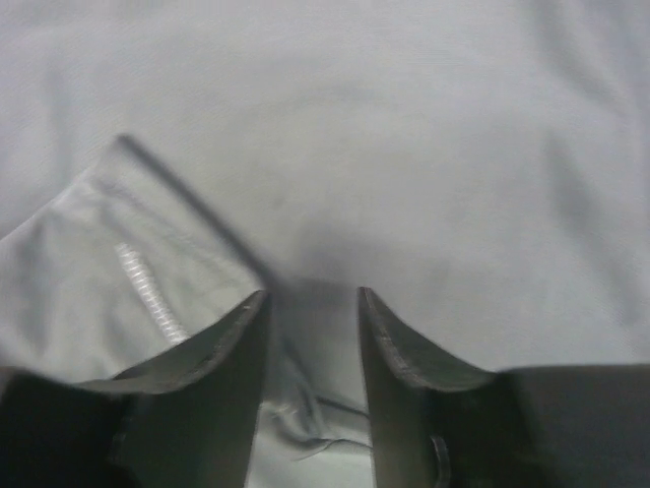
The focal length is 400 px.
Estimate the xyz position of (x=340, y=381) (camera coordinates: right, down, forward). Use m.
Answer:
(0.006, 0.062, 0.183)

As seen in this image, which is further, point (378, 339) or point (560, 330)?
point (560, 330)

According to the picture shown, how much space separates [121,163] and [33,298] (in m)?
0.080

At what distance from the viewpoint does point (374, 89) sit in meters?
0.158

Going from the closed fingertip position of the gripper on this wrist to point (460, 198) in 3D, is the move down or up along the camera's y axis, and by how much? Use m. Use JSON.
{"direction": "up", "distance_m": 0.039}

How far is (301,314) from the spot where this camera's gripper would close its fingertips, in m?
0.032

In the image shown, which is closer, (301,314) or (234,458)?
(234,458)

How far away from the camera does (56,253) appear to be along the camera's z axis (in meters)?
0.181

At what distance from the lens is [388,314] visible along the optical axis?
0.114 meters

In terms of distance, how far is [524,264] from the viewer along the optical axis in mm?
167

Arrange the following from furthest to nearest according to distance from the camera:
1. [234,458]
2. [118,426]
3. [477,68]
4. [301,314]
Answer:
1. [301,314]
2. [477,68]
3. [234,458]
4. [118,426]

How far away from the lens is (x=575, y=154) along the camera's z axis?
157mm

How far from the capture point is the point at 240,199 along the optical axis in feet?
0.559

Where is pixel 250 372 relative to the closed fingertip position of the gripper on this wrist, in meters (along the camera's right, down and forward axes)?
(-0.015, 0.014, -0.042)

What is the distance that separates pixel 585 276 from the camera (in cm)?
16.6

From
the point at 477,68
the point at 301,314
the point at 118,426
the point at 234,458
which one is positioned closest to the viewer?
the point at 118,426

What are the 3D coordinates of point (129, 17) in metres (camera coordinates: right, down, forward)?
(-0.079, -0.092, 0.159)

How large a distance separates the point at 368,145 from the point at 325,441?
0.450 feet

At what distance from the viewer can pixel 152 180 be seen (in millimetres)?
172

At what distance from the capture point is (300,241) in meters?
0.172

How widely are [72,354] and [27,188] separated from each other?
0.261 ft

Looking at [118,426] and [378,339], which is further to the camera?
[378,339]

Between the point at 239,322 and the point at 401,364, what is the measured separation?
4.7 cm

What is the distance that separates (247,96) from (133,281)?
0.096m

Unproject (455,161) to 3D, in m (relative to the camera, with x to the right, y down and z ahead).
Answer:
(0.052, -0.034, 0.161)

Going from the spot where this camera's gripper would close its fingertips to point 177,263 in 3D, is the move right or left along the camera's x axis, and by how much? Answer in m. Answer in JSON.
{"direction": "left", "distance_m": 0.061}

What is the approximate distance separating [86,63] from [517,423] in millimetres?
197
